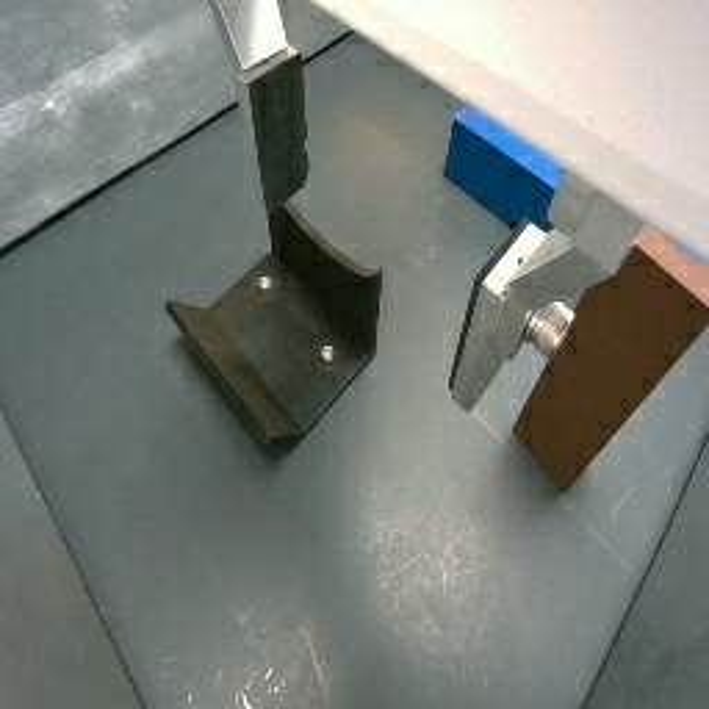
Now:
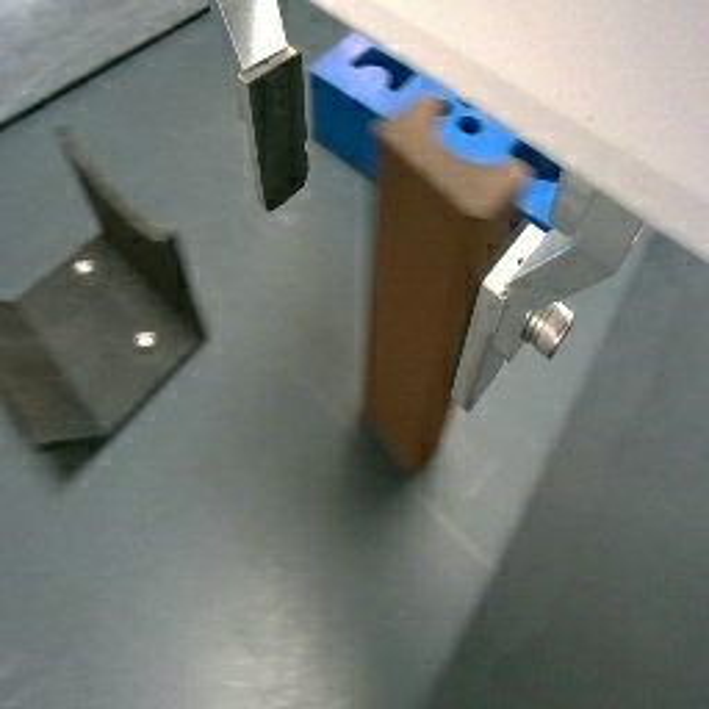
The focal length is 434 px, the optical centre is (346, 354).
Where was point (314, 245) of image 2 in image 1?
[456, 277]
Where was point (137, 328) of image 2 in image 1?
[316, 341]
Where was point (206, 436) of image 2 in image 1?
[384, 440]
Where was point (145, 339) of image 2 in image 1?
[325, 352]
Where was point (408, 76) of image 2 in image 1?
hidden
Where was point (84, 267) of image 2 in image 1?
[262, 282]
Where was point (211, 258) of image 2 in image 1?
hidden
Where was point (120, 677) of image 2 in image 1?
[339, 632]
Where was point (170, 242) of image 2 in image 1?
[376, 279]
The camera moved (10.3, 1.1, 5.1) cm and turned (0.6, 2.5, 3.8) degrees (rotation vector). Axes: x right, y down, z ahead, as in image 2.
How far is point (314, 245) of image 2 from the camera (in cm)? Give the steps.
Match in image 1: (456, 277)
Lens distortion: small, but non-square pixels can throw off triangulation
Depth ≈ 33.9 cm
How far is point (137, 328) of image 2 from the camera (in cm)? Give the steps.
Match in image 1: (316, 341)
Lens distortion: small
Without the rotation = (316, 341) rotated by (-0.6, -2.5, -3.8) degrees = (296, 348)
Parallax in x = 296 − 137 = 159 px
Pixels from centre = 296 − 346 = -50 px
Depth = (focal length × move right − pixels from centre × move ahead) / parallax = (434 × 10.3 − (-50) × 5.1) / 159 = (4470.2 − (-255)) / 159 = 4725.2 / 159 = 29.7 cm
